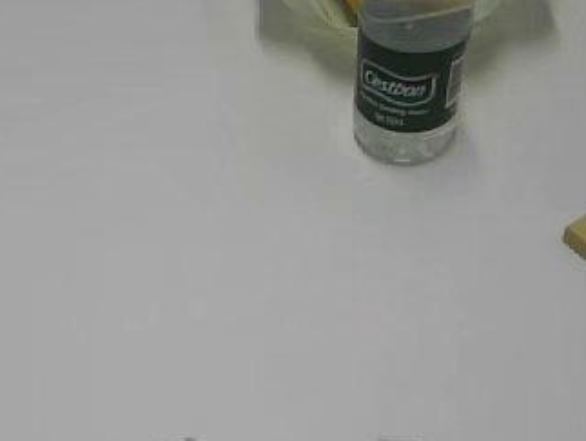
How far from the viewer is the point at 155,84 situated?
563 mm

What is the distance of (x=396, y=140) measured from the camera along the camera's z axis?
495 mm

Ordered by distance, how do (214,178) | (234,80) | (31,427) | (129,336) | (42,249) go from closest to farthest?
(31,427), (129,336), (42,249), (214,178), (234,80)

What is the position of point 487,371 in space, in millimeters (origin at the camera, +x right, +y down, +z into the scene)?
(89, 69, 411)

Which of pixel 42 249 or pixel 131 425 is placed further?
pixel 42 249

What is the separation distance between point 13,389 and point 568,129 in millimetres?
342

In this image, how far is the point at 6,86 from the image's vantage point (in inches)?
22.12

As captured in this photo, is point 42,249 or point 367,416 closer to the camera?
point 367,416

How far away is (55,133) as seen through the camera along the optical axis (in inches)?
20.86

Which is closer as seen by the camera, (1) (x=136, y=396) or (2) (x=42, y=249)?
(1) (x=136, y=396)

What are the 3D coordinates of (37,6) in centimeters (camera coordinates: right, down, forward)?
(-17.7, -14.8, 62.5)

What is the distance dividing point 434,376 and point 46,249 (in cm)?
21.0

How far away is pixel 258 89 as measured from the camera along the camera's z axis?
0.558m

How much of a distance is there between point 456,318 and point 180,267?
14.1 cm

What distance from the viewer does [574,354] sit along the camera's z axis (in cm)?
41.7

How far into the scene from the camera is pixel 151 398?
0.400m

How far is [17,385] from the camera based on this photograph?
1.326ft

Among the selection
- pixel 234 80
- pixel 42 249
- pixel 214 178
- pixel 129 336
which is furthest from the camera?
pixel 234 80

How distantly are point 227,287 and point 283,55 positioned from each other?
0.650 feet

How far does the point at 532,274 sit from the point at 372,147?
0.117 metres

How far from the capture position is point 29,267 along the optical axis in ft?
1.495

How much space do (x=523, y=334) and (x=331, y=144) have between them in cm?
16.4

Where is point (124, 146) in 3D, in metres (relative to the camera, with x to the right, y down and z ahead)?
(-0.099, -0.043, 0.522)
